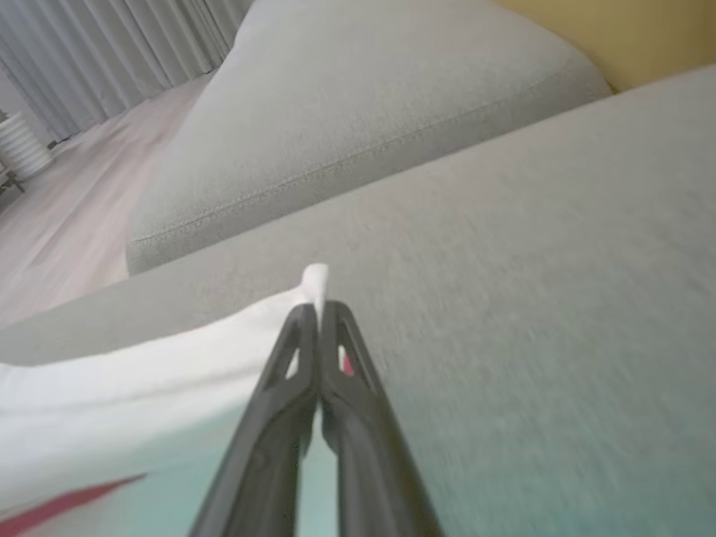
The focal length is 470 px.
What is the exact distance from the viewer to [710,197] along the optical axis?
19.6 centimetres

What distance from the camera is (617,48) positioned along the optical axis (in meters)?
0.47

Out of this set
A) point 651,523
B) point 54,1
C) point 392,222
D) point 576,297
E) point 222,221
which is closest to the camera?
point 651,523

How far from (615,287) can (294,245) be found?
172 mm

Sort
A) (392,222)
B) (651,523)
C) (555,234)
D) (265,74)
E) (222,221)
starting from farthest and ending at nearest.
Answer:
(265,74), (222,221), (392,222), (555,234), (651,523)

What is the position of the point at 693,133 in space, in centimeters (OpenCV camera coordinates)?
(16.2, -6.5, 23.9)

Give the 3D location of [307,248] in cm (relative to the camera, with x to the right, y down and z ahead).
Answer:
(-3.0, -1.2, 27.2)

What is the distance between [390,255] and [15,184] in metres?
3.15

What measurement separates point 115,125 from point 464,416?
349.2 cm

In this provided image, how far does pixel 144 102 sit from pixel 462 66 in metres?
3.37

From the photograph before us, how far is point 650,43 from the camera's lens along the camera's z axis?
439 mm

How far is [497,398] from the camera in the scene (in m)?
0.15

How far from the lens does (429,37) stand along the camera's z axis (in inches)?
22.80

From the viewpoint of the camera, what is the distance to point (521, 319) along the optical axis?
175mm

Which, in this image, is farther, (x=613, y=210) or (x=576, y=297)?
(x=613, y=210)

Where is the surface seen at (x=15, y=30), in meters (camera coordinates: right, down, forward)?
(-2.344, -1.639, 2.995)

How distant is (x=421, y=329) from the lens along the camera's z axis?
0.611 ft

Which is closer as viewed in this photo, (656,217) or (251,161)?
(656,217)

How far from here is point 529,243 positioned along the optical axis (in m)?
0.21

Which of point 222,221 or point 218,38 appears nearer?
point 222,221

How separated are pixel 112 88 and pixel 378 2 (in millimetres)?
3171

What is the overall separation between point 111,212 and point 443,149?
159.4cm

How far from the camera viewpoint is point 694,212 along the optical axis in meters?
0.19
